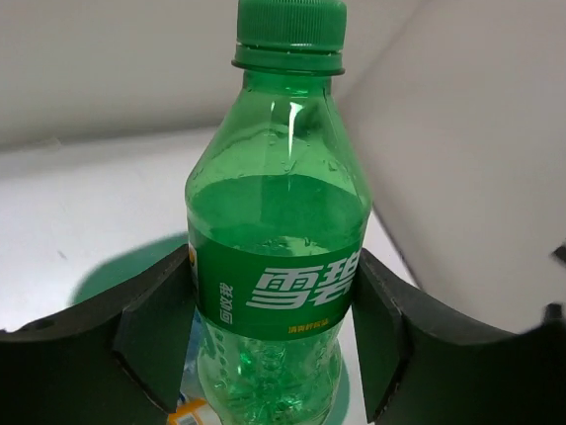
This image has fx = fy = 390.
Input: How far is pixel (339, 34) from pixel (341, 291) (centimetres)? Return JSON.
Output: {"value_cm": 7.0}
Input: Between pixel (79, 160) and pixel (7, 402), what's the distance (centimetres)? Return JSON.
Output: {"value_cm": 64.6}
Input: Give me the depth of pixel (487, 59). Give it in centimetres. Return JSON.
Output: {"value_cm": 65.2}
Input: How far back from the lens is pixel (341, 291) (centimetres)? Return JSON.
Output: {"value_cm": 10.2}
